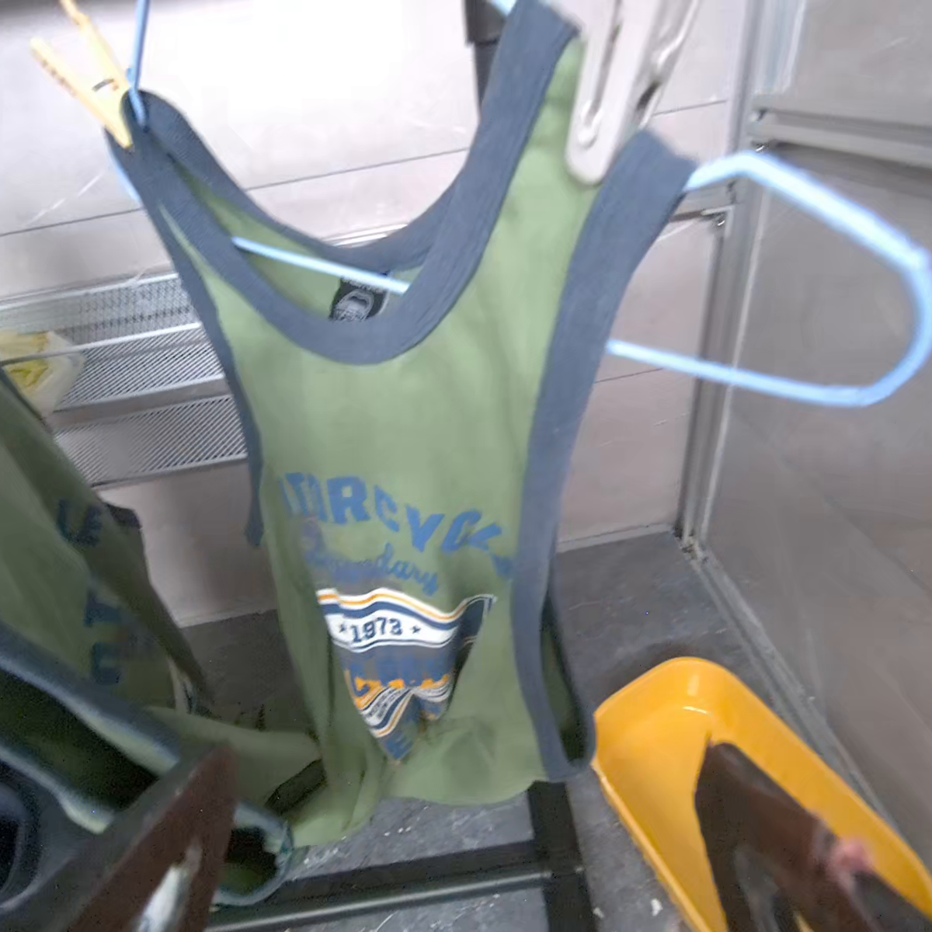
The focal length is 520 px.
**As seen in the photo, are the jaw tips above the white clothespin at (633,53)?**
No.

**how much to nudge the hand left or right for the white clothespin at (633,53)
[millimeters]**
35 mm to the right.

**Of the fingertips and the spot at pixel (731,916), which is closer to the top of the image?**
The fingertips.

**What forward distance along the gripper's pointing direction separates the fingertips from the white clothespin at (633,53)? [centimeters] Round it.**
~9 cm.

